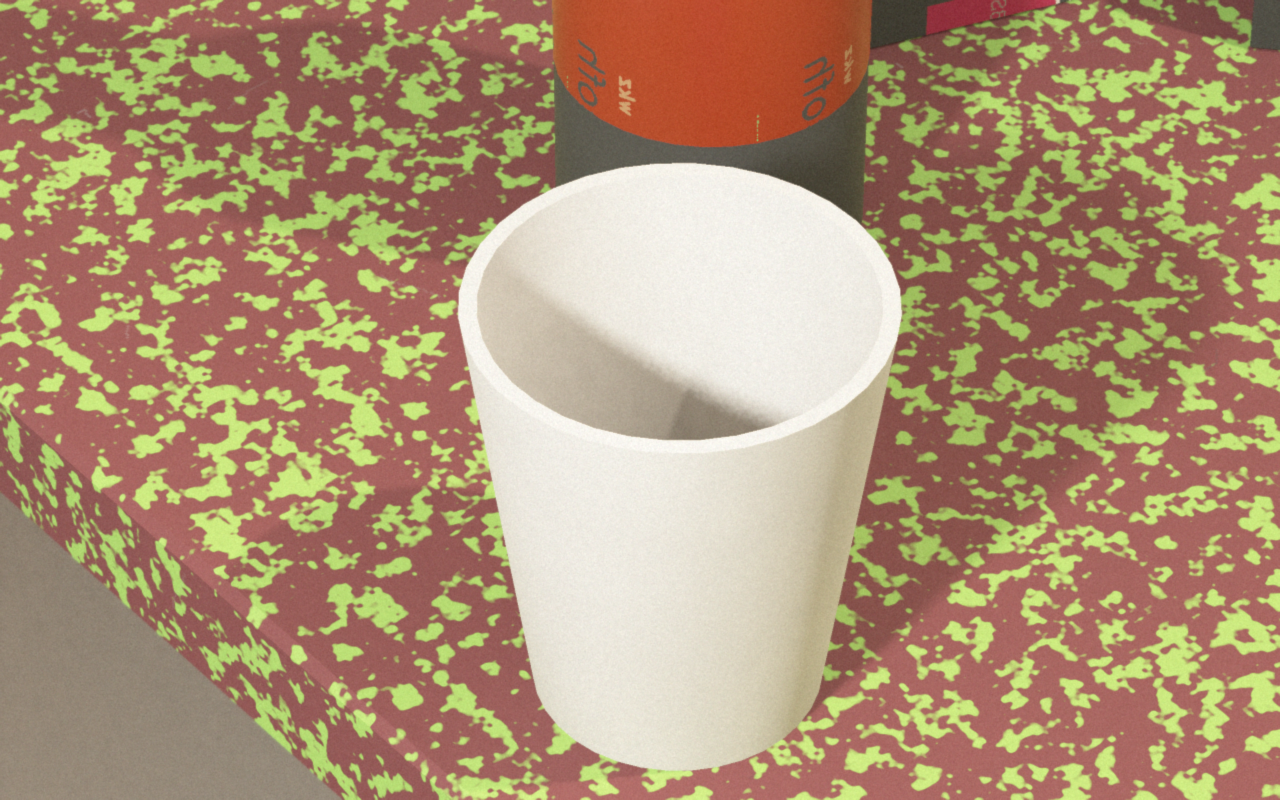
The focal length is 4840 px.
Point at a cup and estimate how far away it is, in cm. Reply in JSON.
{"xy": [678, 537], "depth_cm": 78.4}
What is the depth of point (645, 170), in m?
0.821
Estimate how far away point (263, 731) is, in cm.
195.7
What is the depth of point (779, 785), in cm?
83.0
